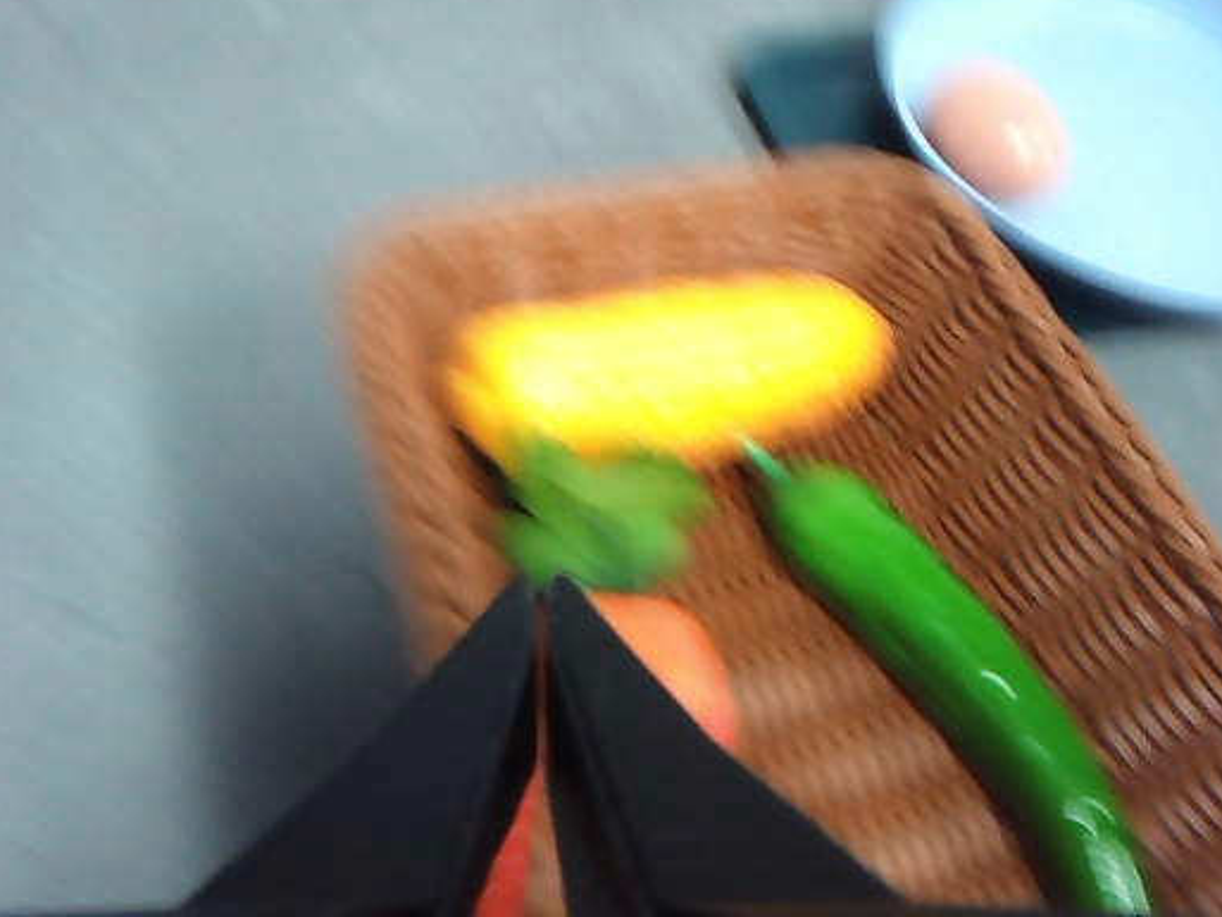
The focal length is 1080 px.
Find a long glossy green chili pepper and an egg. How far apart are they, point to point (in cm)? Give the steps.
Long glossy green chili pepper: pixel (849, 546), depth ≈ 28.1 cm
Egg: pixel (992, 120), depth ≈ 42.7 cm
Gap across the image ≈ 17.0 cm
Depth gap = 42.7 - 28.1 = 14.6 cm
Straight-line distance = sqrt(gap across the image^2 + depth gap^2) = sqrt(17.0^2 + 14.6^2) = 22.4 cm
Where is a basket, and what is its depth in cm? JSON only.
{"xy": [996, 439], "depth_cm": 31.4}
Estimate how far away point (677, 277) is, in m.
0.339
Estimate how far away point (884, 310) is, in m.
0.349
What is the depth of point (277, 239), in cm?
38.6
